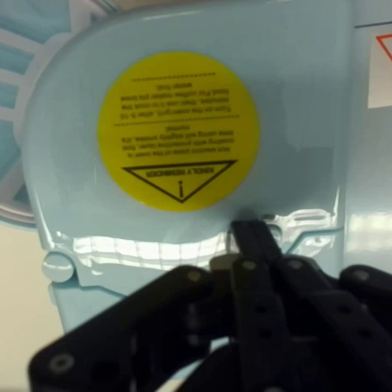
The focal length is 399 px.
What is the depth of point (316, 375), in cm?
8.5
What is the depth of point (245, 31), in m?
0.151
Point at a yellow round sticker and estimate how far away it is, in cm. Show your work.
Pixel: (179, 130)
Edges: (97, 132), (259, 132)
Size in the image = 259 − 97 = 162 px
Actual size ≈ 6.8 cm
Depth = focal length × actual size / size in the image = 399 × 6.8 / 162 = 16.7 cm
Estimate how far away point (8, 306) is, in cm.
46.6
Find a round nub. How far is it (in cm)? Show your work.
Pixel: (57, 266)
Edges: (46, 256), (69, 279)
Size in the image = √((69 − 46)² + (279 − 256)²) = 33 px
Actual size ≈ 1.6 cm
Depth = focal length × actual size / size in the image = 399 × 1.6 / 33 = 19.3 cm
